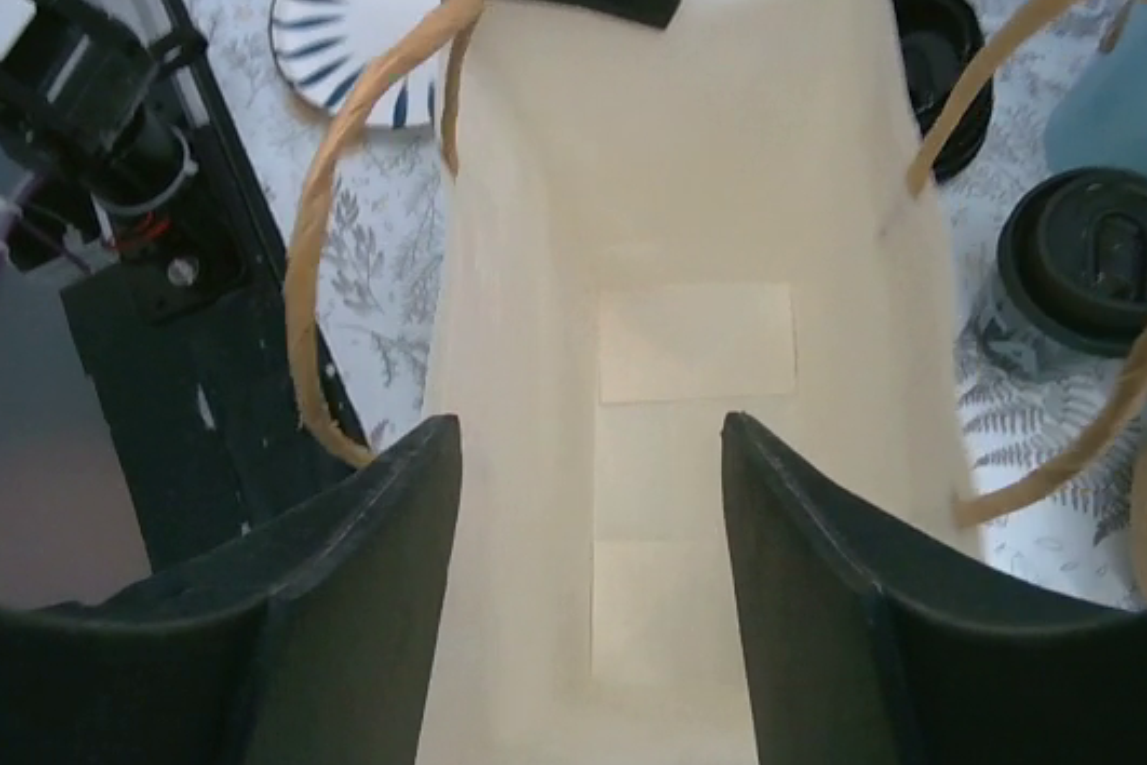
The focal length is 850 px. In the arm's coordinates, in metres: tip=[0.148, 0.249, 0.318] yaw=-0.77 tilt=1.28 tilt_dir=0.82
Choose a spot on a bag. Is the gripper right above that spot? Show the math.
Bag: pixel (694, 338)
Going straight down, the gripper lands at: (647, 599)
Error right in the image ≈ 0.028 m
Error up in the image ≈ 0.125 m
Image right, in the arm's axes = (cos(yaw), sin(yaw)) = (cos(-0.77), sin(-0.77)) = (0.718, -0.696)
Image up, in the arm's axes = (-sin(yaw), cos(yaw)) = (0.696, 0.718)
Move = error right × image right + error up × image up = 0.028 × (0.718, -0.696) + 0.125 × (0.696, 0.718) = (0.107, 0.070) m
Target = tip + move = (0.148, 0.249) + (0.107, 0.070) = (0.255, 0.319) m
Length of the move = √(0.107² + 0.070²) = 0.128 m
Lined up (within 0.02 m)? 0.128 ≥ 0.02, so no
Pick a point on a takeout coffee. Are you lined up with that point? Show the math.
Takeout coffee: pixel (1094, 256)
Going straight down, the gripper lands at: (647, 599)
Error right in the image ≈ 0.199 m
Error up in the image ≈ 0.129 m
Image right, in the arm's axes = (cos(yaw), sin(yaw)) = (cos(-0.77), sin(-0.77)) = (0.718, -0.696)
Image up, in the arm's axes = (-sin(yaw), cos(yaw)) = (0.696, 0.718)
Move = error right × image right + error up × image up = 0.199 × (0.718, -0.696) + 0.129 × (0.696, 0.718) = (0.233, -0.046) m
Target = tip + move = (0.148, 0.249) + (0.233, -0.046) = (0.381, 0.203) m
Length of the move = √(0.233² + (-0.046)²) = 0.237 m
Lined up (within 0.02 m)? 0.237 ≥ 0.02, so no
